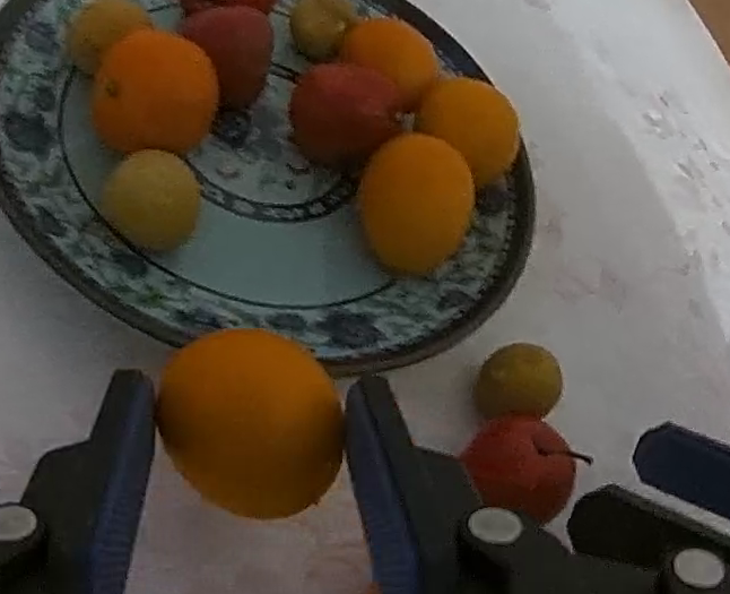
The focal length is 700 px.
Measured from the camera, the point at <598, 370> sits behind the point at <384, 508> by 5in.
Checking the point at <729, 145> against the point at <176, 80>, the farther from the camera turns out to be the point at <729, 145>.
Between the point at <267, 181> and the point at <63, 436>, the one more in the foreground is the point at <63, 436>.
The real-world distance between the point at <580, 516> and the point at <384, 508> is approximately 3in.
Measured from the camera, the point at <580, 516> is 6in away.
